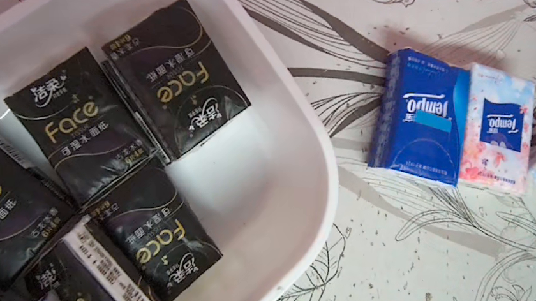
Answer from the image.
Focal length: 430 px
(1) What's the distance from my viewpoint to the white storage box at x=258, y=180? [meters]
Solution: 0.261 m
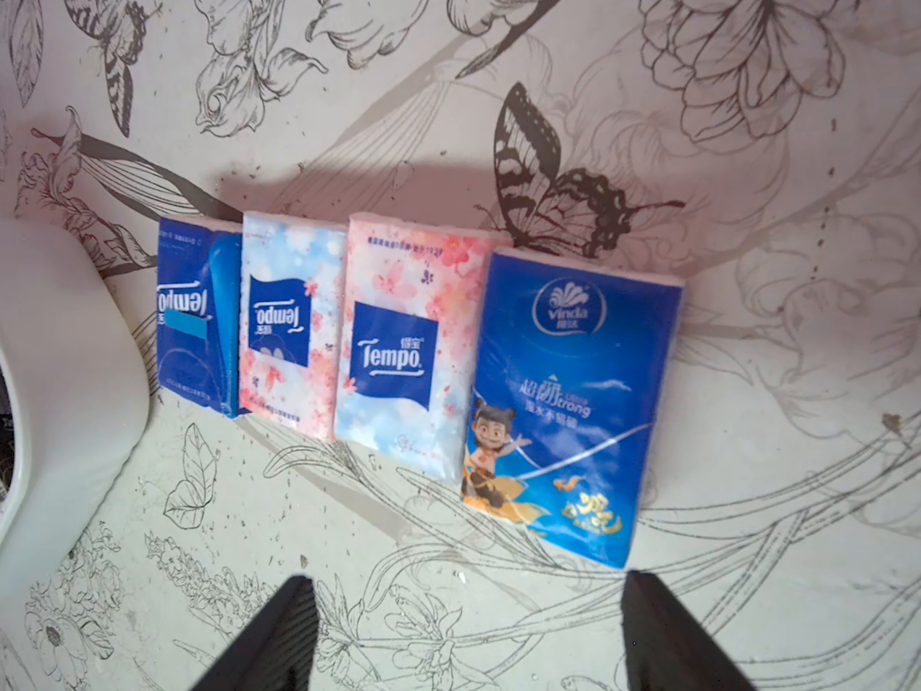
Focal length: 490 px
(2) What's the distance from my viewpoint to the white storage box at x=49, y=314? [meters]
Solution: 0.240 m
